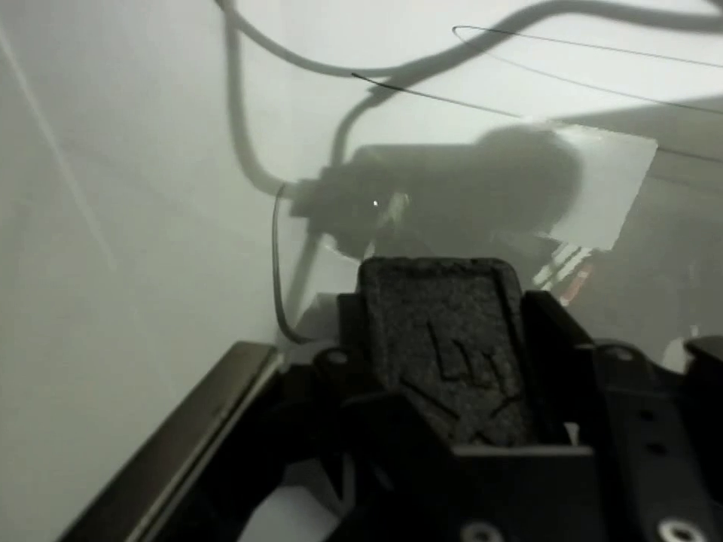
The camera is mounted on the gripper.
Operator: camera to the dark grey felt eraser near (443,361) distance pls
Robot: about 0.149 meters
Operator: Straight-line distance, the dark grey felt eraser near (443,361) to pixel (416,279)?
Robot: about 0.029 meters
Operator: How far does pixel (507,376) lie from the point of view of this shot?
Robot: about 0.146 meters
